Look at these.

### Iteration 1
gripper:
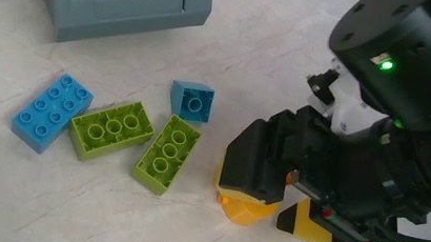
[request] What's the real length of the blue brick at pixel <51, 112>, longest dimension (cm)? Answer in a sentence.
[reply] That's around 6.6 centimetres.

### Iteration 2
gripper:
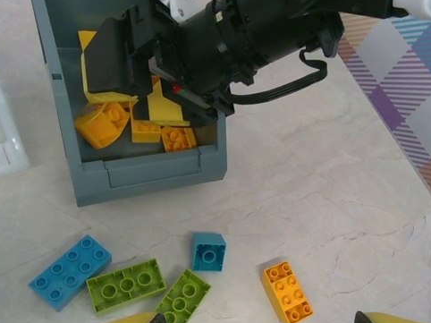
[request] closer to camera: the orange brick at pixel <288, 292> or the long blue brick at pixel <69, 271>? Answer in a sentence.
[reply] The long blue brick is closer.
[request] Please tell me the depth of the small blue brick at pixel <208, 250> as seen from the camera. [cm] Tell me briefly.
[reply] Roughly 35.7 centimetres from the viewpoint.
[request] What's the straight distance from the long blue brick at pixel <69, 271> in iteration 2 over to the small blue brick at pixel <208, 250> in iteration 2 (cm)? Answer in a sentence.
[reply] My estimate is 12.8 centimetres.

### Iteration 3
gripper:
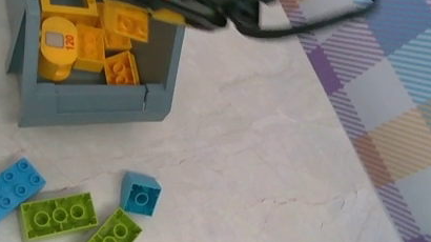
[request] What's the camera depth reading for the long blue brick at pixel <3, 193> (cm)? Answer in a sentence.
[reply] Its depth is about 34.9 centimetres.

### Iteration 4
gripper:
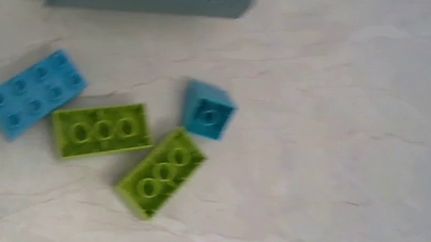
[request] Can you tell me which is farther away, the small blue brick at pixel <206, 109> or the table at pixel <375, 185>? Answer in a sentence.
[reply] The table is the farther one.
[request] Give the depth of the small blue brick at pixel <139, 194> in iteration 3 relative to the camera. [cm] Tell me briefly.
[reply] About 40.1 centimetres from the camera.
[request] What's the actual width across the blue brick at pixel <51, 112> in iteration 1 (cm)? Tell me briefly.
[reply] About 3.3 centimetres across.
